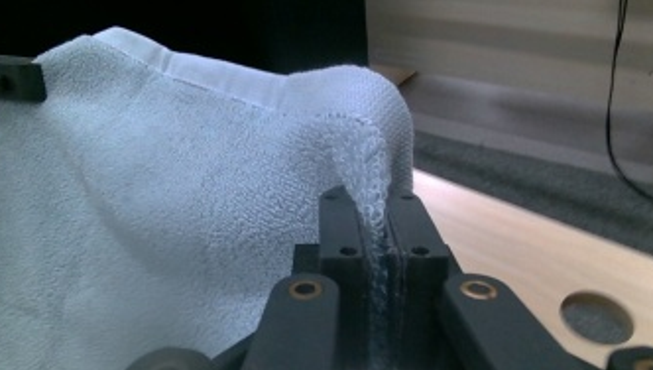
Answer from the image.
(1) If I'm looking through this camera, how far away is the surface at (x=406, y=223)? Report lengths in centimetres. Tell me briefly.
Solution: Estimated at 8.9 cm.
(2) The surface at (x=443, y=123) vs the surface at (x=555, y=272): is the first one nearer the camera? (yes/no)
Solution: no
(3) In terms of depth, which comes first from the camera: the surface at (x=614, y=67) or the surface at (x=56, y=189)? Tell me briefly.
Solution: The surface at (x=56, y=189), I think.
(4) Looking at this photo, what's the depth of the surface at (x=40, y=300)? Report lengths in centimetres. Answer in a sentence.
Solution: I'd say 21.7 cm.
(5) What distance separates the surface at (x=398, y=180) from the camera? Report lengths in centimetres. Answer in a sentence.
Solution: I'd say 11.9 cm.
